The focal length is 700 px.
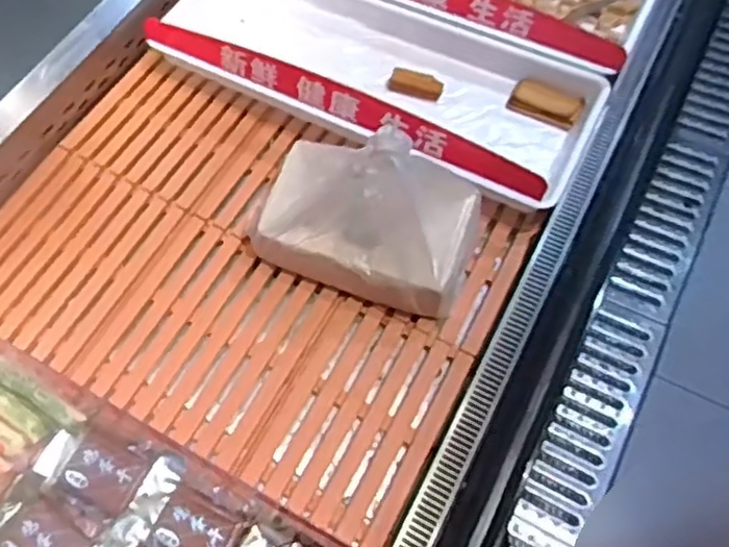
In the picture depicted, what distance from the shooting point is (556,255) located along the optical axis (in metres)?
1.117

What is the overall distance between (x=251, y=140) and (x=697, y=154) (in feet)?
4.737

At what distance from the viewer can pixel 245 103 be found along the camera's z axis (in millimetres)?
1256

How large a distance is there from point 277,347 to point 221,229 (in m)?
0.229

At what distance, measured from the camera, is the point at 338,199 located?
1.035 meters

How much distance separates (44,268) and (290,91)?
504 mm

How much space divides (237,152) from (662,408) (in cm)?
122.9

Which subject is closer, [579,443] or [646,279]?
[579,443]

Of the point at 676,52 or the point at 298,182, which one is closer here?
the point at 298,182

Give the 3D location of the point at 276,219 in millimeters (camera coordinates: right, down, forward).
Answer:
(-136, -82, 1040)

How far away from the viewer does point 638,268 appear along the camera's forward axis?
193.1cm

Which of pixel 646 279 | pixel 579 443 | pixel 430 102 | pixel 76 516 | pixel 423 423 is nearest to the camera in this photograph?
pixel 76 516

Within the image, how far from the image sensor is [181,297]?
3.583 feet

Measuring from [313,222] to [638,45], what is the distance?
682mm

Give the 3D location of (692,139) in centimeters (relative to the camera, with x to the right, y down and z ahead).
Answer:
(91.4, -38.8, 214.5)

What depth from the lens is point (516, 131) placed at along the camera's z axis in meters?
1.290

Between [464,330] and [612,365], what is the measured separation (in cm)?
80.6

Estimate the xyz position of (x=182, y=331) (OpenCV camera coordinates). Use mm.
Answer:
(-287, 91, 1069)

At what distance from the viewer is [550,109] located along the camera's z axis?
1297 mm

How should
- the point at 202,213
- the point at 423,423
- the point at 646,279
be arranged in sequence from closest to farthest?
the point at 423,423
the point at 202,213
the point at 646,279

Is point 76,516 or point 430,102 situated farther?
point 430,102

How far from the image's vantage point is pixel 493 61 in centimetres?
130.8

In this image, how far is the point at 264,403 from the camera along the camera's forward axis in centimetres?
102.2
